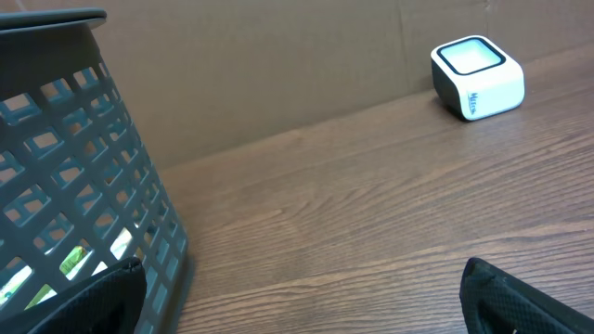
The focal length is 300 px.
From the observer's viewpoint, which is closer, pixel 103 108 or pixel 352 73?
pixel 103 108

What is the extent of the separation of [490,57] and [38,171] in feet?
1.758

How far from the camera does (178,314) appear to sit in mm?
312

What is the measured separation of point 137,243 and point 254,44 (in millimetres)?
436

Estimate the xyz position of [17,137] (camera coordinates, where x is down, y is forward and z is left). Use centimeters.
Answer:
(-1.8, 17.0, 16.0)

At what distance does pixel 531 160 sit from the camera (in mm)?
343

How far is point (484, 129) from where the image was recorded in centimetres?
42.0

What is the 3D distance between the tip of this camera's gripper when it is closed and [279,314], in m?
0.210

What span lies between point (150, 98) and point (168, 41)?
129 millimetres

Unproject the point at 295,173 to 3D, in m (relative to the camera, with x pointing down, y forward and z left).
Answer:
(0.009, 0.478, 0.005)

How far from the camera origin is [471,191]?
0.331 m

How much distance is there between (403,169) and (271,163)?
23.0cm

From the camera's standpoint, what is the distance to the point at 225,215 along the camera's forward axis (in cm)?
44.4

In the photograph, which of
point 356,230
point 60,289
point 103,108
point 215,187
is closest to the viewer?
point 60,289

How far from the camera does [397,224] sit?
32.5cm

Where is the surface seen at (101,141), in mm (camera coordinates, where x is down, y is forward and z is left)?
(-22, 248, 163)

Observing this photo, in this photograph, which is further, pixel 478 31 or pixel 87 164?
pixel 478 31

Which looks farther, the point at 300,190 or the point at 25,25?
the point at 300,190

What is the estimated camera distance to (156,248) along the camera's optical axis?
0.907ft

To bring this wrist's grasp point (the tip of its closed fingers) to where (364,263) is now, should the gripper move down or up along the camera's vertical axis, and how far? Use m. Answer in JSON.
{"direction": "down", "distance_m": 0.060}

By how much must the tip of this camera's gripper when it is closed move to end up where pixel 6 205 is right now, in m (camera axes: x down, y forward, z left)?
(-0.014, 0.061, 0.152)

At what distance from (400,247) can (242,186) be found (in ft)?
0.918

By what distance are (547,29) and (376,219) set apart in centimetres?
50.3

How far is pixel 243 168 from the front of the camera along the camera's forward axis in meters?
0.554

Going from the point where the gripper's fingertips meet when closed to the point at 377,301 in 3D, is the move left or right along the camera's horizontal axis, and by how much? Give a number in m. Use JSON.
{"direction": "right", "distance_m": 0.069}

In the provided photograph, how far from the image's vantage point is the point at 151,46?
0.576 metres

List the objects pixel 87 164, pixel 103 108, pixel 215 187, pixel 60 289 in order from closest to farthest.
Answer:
pixel 60 289 → pixel 87 164 → pixel 103 108 → pixel 215 187
